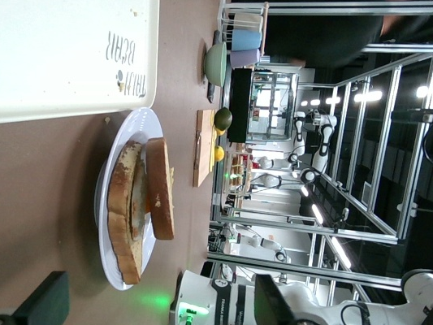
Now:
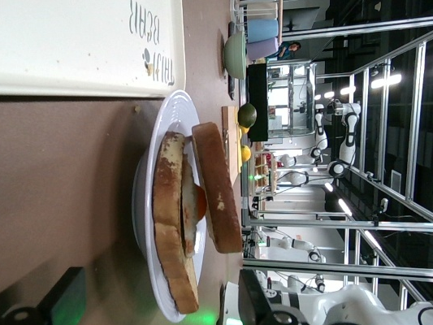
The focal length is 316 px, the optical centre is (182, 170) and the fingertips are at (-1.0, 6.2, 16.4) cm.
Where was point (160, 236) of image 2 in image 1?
[111, 222]
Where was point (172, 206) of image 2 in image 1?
[122, 200]
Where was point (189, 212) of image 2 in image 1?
[136, 206]
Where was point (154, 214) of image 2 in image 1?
[108, 205]
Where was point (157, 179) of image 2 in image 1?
[113, 179]
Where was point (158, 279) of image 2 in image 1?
[107, 254]
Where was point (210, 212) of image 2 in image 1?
[150, 207]
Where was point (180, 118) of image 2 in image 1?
[143, 128]
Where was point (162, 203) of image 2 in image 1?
[114, 197]
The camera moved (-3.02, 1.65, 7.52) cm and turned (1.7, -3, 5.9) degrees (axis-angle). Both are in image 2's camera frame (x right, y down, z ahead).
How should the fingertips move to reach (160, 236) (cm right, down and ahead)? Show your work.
Same point in image 1: (111, 222)
Lens distortion: small
With the camera's turn undone = (111, 222) rotated by (-1.7, 3, -5.9) degrees = (134, 237)
Disparity in x = 134 - 160 = -26 px
Pixels from centre = 134 - 182 = -48 px
Depth = (focal length * move right - pixels from centre * move ahead) / disparity = (316 * (-3.02) - (-48) * 7.52) / (-26) = (-954.32 - (-360.96)) / (-26) = -593.36 / (-26) = 22.8 cm
Right of the camera = (x - centre x) * depth / focal length = (160 - 182) * 22.8 / 316 = -1.6 cm
Down from the camera = (y - centre y) * depth / focal length = (236 - 170) * 22.8 / 316 = 4.8 cm
From the fingertips = (right, down, depth) - fingertips = (-1.6, 4.8, 22.8) - (-1.0, 6.2, 16.4) = (-0.6, -1.4, 6.4) cm
Would closing now pinch that exact spot? no
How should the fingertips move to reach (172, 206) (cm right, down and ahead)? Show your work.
Same point in image 1: (122, 200)
Lens distortion: small
With the camera's turn undone = (122, 200) rotated by (-1.7, 3, -5.9) degrees = (143, 214)
Disparity in x = 143 - 172 = -29 px
Pixels from centre = 143 - 182 = -39 px
Depth = (focal length * move right - pixels from centre * move ahead) / disparity = (316 * (-3.02) - (-39) * 7.52) / (-29) = (-954.32 - (-293.28)) / (-29) = -661.04 / (-29) = 22.8 cm
Right of the camera = (x - centre x) * depth / focal length = (172 - 182) * 22.8 / 316 = -0.7 cm
Down from the camera = (y - centre y) * depth / focal length = (206 - 170) * 22.8 / 316 = 2.6 cm
From the fingertips = (right, down, depth) - fingertips = (-0.7, 2.6, 22.8) - (-1.0, 6.2, 16.4) = (0.3, -3.6, 6.4) cm
Would closing now pinch that exact spot? no
